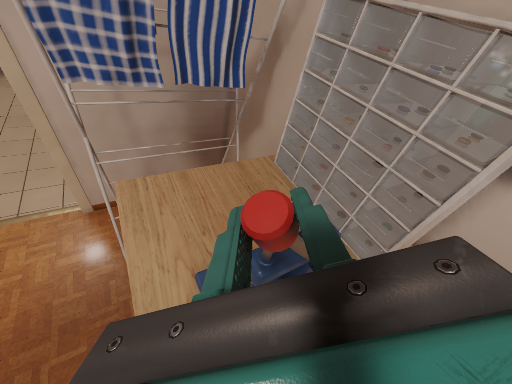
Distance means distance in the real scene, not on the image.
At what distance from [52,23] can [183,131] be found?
0.844 meters

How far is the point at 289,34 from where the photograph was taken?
0.757m

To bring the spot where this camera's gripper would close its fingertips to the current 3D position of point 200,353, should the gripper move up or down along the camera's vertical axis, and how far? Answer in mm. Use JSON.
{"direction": "down", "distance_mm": 27}

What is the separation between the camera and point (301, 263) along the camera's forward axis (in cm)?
28.7

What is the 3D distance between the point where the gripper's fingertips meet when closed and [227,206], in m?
0.381

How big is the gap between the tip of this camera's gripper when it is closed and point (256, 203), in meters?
0.028

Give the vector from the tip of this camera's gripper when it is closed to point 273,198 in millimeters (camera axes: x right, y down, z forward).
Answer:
(0, -8, -27)

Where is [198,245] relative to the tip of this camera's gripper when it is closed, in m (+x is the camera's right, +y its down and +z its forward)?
(-0.127, 0.096, 0.283)

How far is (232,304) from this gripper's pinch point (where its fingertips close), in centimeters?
9.4

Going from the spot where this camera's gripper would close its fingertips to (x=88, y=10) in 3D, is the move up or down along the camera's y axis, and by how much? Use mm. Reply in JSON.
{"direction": "up", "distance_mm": 364}

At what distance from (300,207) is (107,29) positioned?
22.86 inches

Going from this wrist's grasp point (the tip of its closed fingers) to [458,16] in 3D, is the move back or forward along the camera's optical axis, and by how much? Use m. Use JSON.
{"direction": "forward", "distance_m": 0.116}

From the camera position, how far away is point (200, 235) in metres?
0.452

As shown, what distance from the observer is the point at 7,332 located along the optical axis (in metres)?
0.862

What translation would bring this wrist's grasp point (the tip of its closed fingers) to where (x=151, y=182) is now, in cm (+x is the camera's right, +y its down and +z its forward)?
(-27.0, -3.6, 38.1)

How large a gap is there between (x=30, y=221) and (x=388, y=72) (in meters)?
1.747

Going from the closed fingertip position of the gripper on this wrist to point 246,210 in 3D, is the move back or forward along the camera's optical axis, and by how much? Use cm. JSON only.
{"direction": "back", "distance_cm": 2.6}

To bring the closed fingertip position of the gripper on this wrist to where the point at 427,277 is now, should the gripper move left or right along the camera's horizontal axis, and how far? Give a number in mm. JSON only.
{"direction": "right", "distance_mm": 29}

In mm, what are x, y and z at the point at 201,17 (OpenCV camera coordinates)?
(-129, -412, 507)

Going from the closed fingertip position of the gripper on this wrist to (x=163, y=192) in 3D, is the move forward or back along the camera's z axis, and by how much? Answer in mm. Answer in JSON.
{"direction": "forward", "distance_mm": 365}
